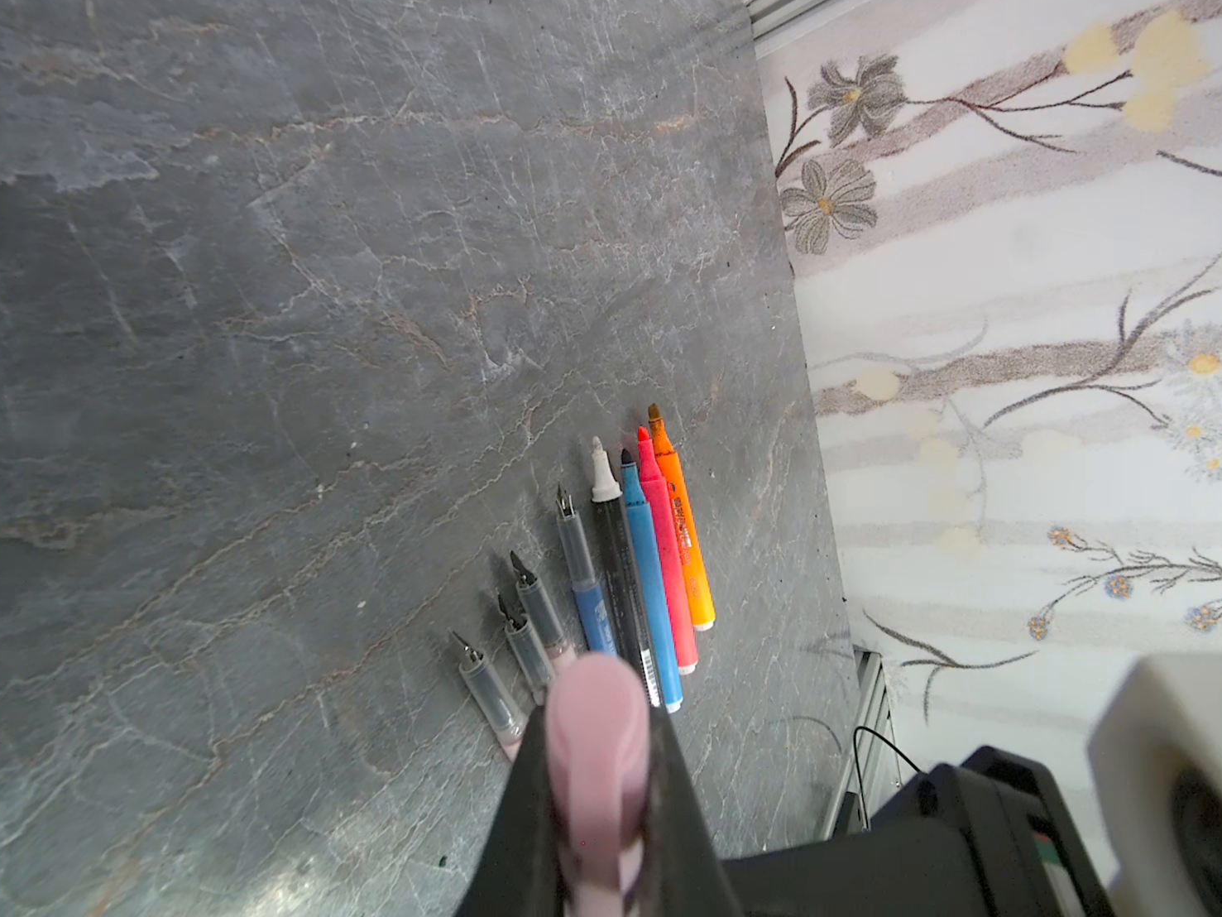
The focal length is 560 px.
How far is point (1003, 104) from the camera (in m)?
0.537
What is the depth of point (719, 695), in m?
0.332
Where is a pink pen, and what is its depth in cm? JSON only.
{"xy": [597, 715], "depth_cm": 6.9}
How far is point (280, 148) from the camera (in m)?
0.155
